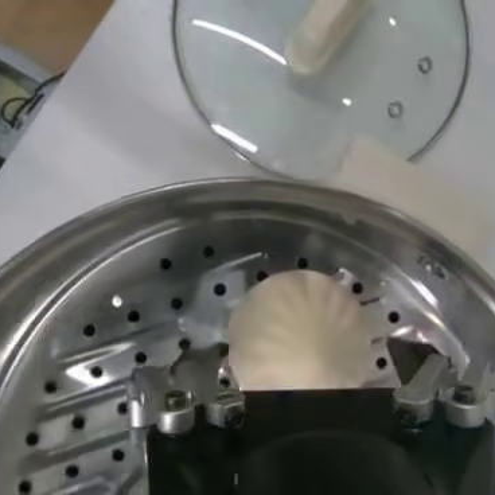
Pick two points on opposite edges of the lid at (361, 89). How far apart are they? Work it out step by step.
True size: about 26.3 cm
Edges: (187, 89), (462, 89)
Apparent size = 462 - 187 = 275 px
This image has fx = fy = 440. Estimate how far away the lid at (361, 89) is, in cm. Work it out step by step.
Depth = focal length * true size / apparent size = 440 * 26.3 / 275 = 42.1 cm
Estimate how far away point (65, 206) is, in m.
0.380
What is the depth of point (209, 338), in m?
0.259
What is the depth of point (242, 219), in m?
0.242
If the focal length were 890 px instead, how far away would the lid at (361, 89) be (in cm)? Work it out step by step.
Depth = focal length * true size / apparent size = 890 * 26.3 / 275 = 85.1 cm
